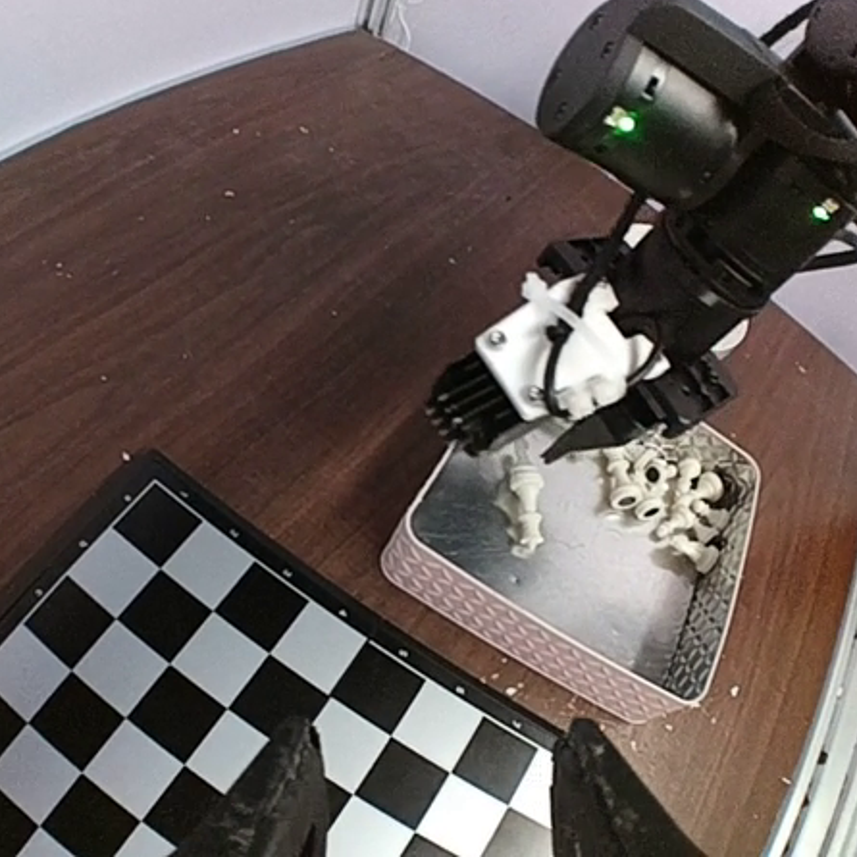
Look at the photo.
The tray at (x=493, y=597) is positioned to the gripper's right.
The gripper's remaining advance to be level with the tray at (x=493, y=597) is 15.5 centimetres.
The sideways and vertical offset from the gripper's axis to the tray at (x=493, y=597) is 2.4 centimetres right and 10.0 centimetres down.
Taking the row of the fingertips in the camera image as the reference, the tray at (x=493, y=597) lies above it.
